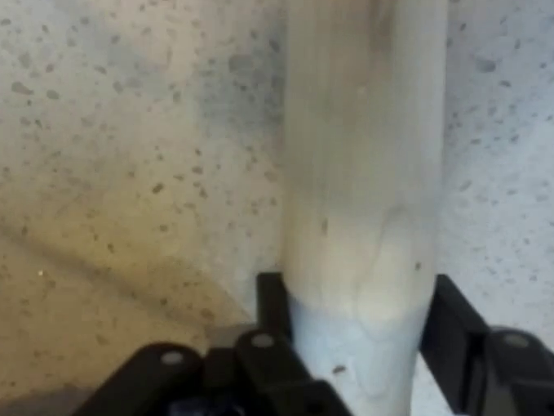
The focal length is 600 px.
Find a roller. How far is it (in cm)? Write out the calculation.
Location: (365, 136)
Edge pixels: (283, 197), (439, 200)
Apparent size = √((439 - 283)² + (200 - 197)²) = 156 px
Real size ≈ 3.8 cm
Depth = focal length · real size / apparent size = 600 · 3.8 / 156 = 14.6 cm
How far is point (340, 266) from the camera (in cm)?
14.7
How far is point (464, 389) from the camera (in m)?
0.136
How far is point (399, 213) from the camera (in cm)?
14.3
